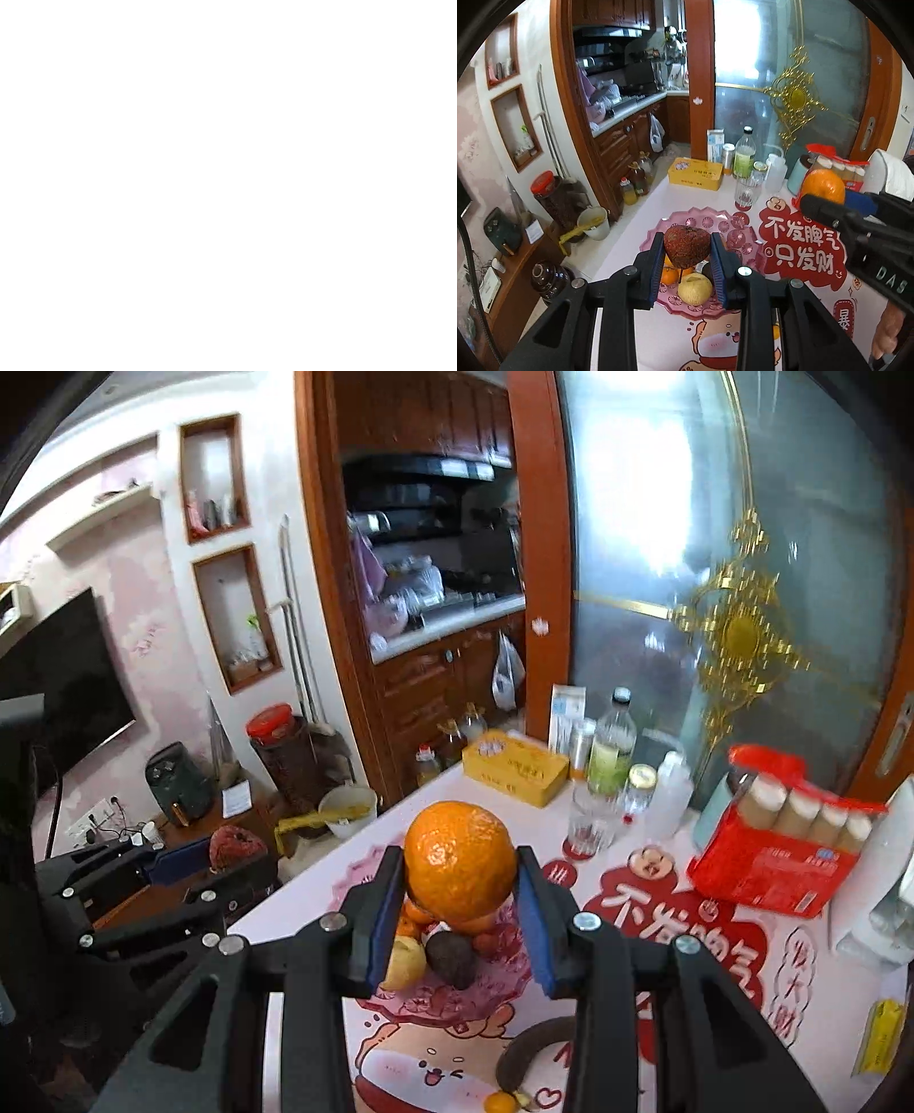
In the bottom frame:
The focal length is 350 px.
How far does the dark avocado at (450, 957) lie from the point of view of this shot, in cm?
34.4 centimeters
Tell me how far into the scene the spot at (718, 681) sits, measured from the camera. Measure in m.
0.439 meters
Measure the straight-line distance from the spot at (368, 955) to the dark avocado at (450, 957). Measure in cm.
32.5 centimeters
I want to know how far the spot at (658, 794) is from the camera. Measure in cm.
48.1 centimeters
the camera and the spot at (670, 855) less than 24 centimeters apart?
nope
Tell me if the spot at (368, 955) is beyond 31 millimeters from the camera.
yep
